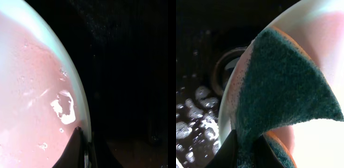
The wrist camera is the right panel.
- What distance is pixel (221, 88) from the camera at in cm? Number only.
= 10.3
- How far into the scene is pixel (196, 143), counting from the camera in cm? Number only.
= 11.1
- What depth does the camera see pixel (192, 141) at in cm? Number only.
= 11.0
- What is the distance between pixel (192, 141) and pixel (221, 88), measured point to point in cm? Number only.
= 4.7
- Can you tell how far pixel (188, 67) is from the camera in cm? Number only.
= 9.6
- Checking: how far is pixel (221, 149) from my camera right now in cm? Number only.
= 6.6
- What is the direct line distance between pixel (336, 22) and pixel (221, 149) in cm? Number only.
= 10.6
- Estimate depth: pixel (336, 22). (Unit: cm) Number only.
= 10.6
